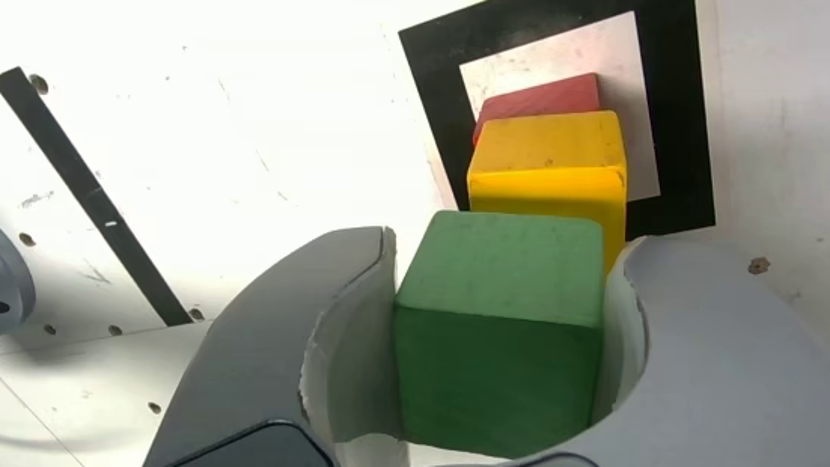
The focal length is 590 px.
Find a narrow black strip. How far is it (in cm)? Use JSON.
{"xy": [12, 83], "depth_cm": 26.8}
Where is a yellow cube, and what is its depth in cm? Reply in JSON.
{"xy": [552, 163], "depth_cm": 15.0}
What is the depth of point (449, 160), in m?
0.240
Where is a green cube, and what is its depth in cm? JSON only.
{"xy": [497, 329], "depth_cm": 10.9}
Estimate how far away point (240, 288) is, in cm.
31.0
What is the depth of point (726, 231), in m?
0.230
